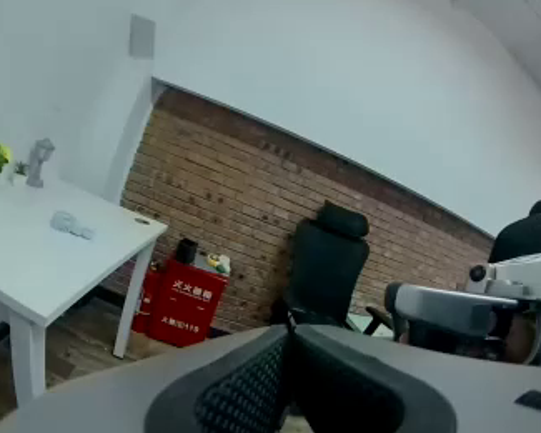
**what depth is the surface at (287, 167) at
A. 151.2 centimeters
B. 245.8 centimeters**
A

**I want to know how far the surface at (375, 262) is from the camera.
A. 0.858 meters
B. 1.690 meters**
B

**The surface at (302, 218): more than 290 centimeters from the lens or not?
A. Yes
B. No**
B

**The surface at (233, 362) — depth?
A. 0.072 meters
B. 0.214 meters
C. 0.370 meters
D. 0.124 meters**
A

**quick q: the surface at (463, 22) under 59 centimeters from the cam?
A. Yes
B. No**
B

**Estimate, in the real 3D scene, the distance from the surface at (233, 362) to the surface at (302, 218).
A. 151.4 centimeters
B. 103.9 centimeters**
A

